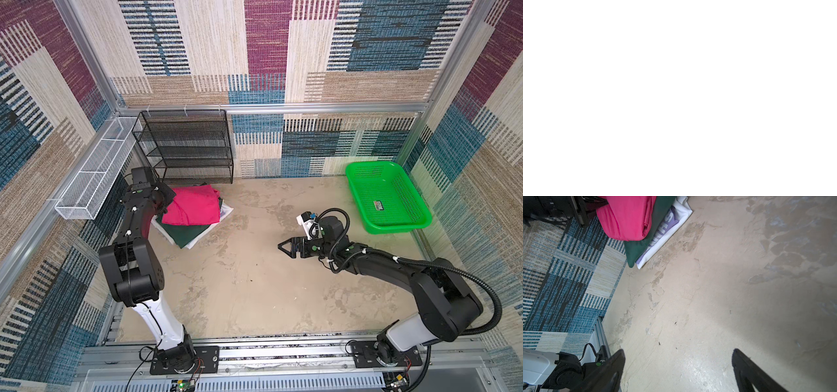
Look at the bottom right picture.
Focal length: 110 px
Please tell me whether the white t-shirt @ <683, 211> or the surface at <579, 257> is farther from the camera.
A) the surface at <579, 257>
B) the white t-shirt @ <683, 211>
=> A) the surface at <579, 257>
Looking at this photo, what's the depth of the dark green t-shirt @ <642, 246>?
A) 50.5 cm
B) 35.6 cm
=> B) 35.6 cm
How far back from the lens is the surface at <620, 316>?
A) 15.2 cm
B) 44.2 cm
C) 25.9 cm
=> B) 44.2 cm
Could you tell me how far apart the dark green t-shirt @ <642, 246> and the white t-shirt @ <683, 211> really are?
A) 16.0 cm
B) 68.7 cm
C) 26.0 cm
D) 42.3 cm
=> A) 16.0 cm
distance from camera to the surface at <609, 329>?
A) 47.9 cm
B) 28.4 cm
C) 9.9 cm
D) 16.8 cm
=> A) 47.9 cm
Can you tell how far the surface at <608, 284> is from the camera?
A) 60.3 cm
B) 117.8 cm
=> A) 60.3 cm
